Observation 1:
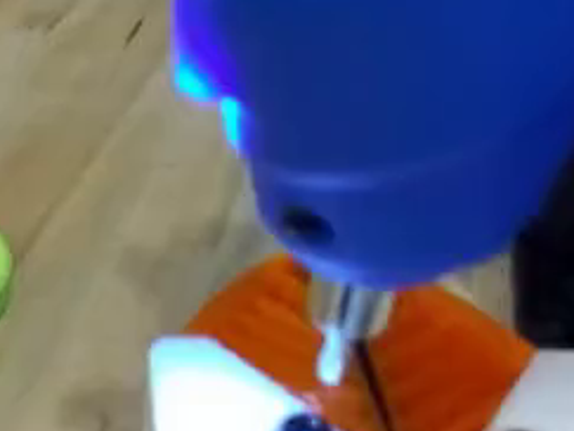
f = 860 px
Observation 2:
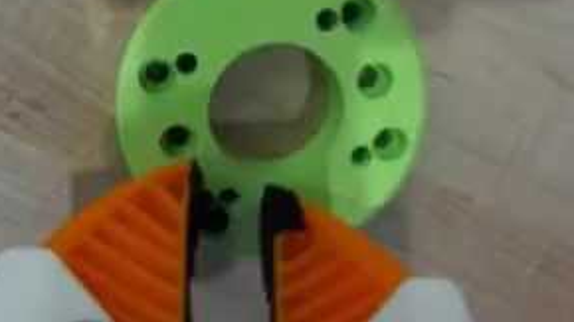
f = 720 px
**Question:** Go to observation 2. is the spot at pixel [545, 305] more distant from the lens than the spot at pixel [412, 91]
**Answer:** Yes

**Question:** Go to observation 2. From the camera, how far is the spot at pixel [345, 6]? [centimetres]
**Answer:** 20

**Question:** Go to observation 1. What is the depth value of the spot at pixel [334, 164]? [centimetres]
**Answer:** 10

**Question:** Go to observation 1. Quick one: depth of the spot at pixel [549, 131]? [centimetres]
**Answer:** 10

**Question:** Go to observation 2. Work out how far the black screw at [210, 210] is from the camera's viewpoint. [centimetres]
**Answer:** 20

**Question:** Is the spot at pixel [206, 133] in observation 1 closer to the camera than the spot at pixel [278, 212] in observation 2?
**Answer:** No

